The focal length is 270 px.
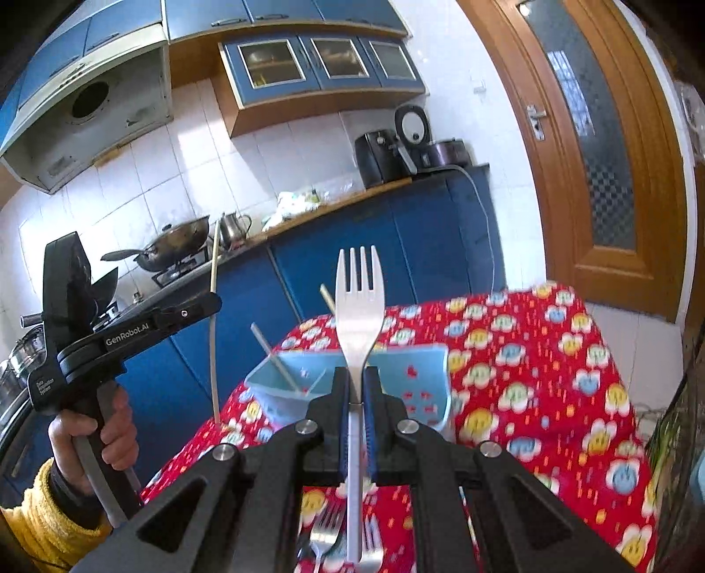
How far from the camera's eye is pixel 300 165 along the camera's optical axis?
1227 mm

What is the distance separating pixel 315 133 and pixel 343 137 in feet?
0.56

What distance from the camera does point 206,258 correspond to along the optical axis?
0.88m

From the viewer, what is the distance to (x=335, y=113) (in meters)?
1.25

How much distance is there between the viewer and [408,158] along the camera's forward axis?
1.07 metres

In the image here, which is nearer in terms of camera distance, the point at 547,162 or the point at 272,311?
the point at 272,311

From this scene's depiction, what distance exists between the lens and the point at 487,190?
1.27 meters

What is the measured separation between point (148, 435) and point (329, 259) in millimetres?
851

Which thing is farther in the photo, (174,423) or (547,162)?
(547,162)

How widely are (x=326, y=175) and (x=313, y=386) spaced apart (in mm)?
1304

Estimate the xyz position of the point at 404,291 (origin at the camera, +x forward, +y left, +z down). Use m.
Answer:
(1.059, -0.203, -0.059)

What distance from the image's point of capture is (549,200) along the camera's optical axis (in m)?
1.00

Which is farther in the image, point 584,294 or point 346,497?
point 584,294

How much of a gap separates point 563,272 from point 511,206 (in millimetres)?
459

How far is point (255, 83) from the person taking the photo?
753 millimetres

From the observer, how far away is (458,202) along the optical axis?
1.15 metres

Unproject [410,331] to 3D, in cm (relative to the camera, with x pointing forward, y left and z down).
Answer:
(43.5, -9.3, 4.1)

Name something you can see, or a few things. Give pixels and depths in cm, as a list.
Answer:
- red smiley-flower tablecloth (529, 375): 25.3 cm
- light blue plastic utensil box (422, 371): 22.3 cm
- white plastic fork (358, 304): 14.4 cm
- white wall tiles (185, 172): 94.9 cm
